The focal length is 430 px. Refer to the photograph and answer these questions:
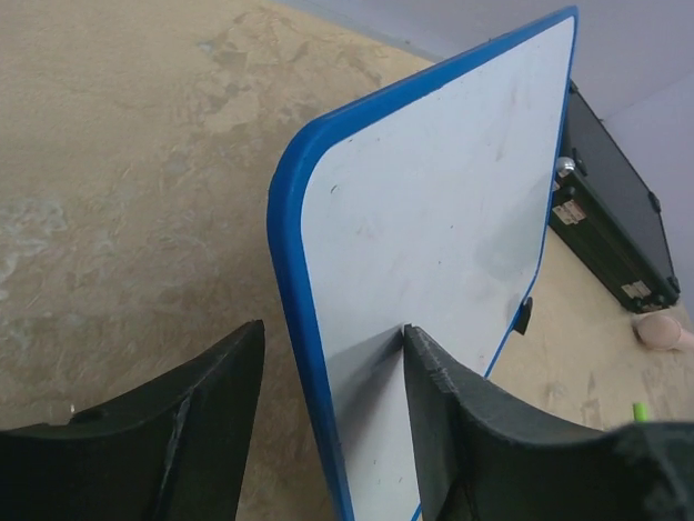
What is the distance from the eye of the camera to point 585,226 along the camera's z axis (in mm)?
495

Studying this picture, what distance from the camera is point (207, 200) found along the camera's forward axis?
0.232 m

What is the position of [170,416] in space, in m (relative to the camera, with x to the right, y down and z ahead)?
(-0.030, 0.027, 0.074)

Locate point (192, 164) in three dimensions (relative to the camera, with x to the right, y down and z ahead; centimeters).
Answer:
(-8.2, -5.1, 23.3)

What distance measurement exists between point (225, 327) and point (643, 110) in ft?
3.313

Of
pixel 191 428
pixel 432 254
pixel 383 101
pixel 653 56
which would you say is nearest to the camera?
pixel 191 428

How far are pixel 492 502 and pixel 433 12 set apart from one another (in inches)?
18.73

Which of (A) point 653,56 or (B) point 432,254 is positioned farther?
(A) point 653,56

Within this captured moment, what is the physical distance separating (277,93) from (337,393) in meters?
0.230

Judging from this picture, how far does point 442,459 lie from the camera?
0.282ft

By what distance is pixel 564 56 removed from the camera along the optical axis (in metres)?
0.270

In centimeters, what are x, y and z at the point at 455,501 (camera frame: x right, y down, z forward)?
(2.0, 4.4, 7.8)

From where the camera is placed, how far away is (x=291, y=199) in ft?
0.292

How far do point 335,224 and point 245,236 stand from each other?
14.6cm

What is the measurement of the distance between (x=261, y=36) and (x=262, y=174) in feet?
0.370

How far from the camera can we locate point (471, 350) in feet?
0.783

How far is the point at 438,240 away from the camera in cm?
16.0

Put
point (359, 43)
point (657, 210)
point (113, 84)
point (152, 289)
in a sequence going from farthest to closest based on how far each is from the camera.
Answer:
point (657, 210), point (359, 43), point (113, 84), point (152, 289)

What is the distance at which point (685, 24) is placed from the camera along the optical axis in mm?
624

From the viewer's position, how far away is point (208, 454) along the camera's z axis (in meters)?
0.091

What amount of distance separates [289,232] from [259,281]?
0.149 metres

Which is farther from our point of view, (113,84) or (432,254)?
(113,84)
